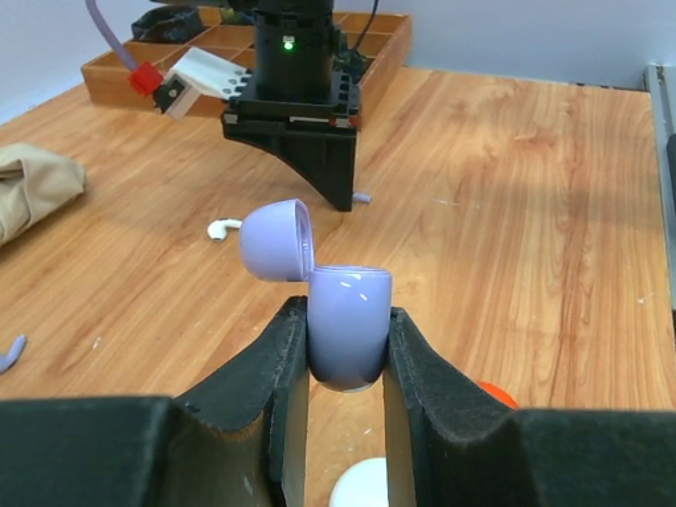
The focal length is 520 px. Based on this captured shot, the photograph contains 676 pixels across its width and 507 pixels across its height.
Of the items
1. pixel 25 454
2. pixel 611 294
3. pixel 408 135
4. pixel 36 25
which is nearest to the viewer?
pixel 25 454

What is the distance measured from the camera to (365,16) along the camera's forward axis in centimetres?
72.2

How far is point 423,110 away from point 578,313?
0.33 m

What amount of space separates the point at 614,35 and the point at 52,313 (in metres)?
0.71

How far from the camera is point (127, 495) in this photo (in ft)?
0.12

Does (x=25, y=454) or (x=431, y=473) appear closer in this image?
(x=25, y=454)

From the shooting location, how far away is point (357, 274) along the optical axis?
116mm

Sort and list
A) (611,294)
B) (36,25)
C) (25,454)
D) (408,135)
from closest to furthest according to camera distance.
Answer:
(25,454)
(611,294)
(408,135)
(36,25)

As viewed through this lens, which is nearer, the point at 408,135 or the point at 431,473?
the point at 431,473

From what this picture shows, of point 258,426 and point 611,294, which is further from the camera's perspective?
point 611,294

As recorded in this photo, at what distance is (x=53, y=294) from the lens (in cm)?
38.5

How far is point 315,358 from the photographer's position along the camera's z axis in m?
0.12

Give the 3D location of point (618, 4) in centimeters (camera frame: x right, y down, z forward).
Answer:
(35.2, -31.3, 63.0)

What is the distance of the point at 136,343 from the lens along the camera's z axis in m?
0.34

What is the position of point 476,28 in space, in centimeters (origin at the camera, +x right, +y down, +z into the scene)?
(19.4, -31.5, 71.2)

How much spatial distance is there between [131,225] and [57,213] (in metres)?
0.08

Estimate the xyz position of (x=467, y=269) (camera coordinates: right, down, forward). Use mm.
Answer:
(96, 12, 380)

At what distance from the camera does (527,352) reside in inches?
12.53

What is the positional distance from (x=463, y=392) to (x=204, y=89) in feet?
1.14

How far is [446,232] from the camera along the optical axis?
0.41 m

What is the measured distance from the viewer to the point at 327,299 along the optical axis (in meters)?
0.12

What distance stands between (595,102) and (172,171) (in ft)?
1.55

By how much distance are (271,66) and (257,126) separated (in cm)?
4.4
